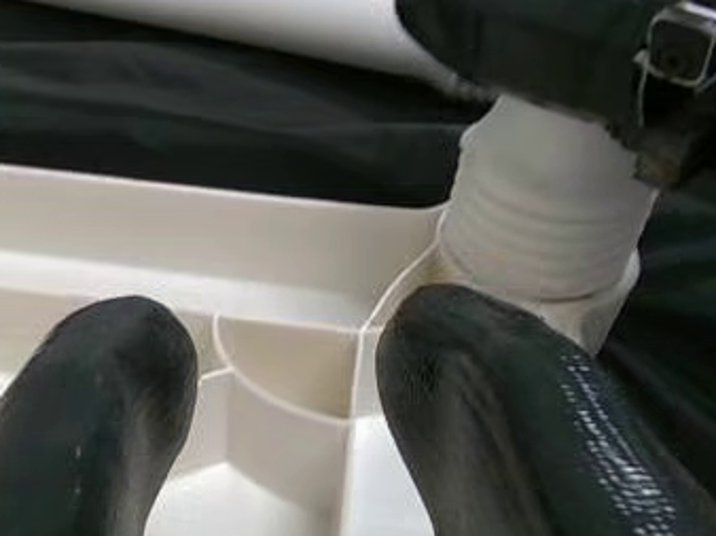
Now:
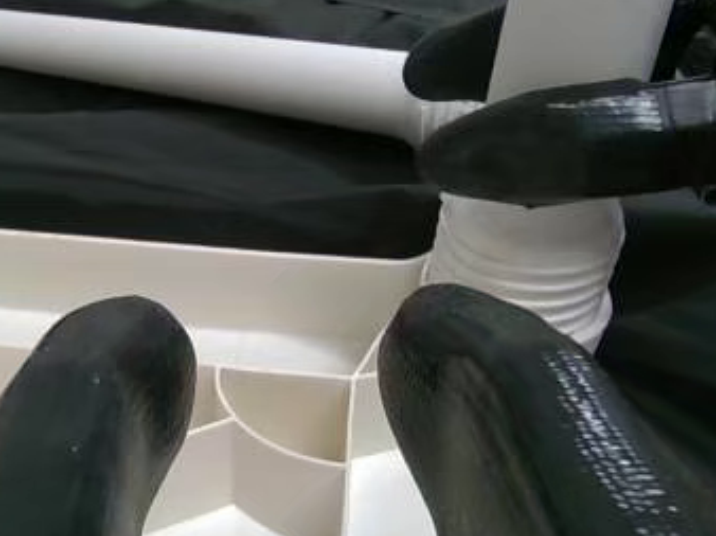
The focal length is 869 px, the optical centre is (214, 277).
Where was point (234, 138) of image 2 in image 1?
[251, 78]
